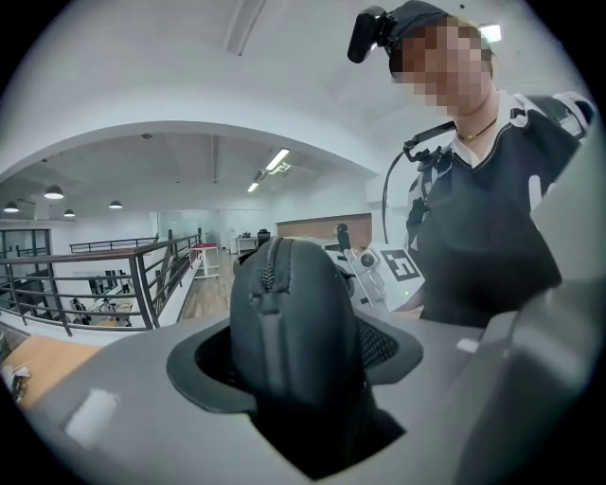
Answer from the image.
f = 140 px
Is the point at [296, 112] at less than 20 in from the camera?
No
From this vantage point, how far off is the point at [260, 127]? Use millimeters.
Maybe 1255 mm.
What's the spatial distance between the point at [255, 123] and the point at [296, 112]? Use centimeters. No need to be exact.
About 63 cm apart.
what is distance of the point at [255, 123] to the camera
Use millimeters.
I'd say 1219 mm.
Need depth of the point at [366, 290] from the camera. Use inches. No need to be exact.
6 in.
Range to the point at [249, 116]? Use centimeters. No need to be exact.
That's 117 cm.
